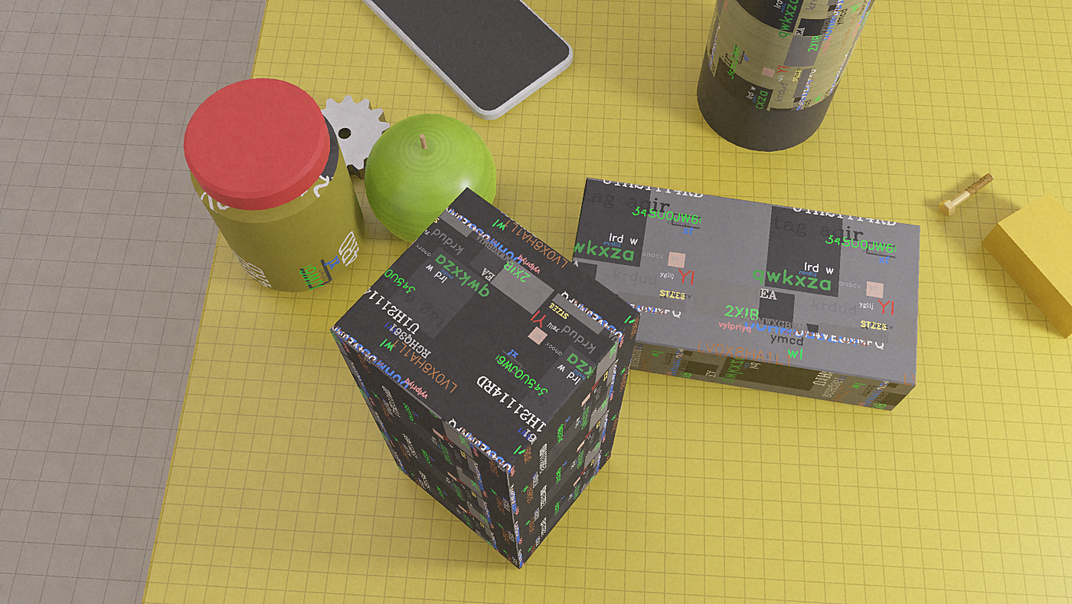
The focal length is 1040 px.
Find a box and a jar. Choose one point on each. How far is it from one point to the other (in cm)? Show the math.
Box: pixel (491, 372), depth ≈ 34.4 cm
Jar: pixel (275, 183), depth ≈ 46.8 cm
Gap across the image ≈ 12.8 cm
Depth gap = 46.8 − 34.4 = 12.4 cm
Distance = √(gap across the image² + depth gap²) = √(12.8² + 12.4²) = 17.8 cm
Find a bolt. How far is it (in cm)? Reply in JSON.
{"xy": [963, 195], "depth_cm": 57.4}
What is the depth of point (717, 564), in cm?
50.0
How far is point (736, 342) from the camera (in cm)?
50.3
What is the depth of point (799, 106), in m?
0.554
